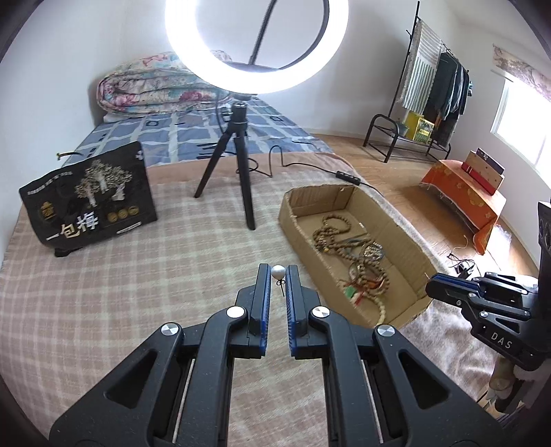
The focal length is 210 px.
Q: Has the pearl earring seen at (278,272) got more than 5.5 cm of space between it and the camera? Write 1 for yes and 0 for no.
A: 1
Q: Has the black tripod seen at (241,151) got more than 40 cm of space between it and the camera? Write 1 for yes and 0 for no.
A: 0
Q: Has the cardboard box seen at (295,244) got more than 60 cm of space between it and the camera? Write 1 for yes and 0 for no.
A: 0
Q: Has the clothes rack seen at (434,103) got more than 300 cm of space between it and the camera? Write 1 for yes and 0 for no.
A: 0
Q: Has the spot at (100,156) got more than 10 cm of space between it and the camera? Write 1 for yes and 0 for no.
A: 1
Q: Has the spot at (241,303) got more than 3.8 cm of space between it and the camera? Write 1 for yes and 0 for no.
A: 1
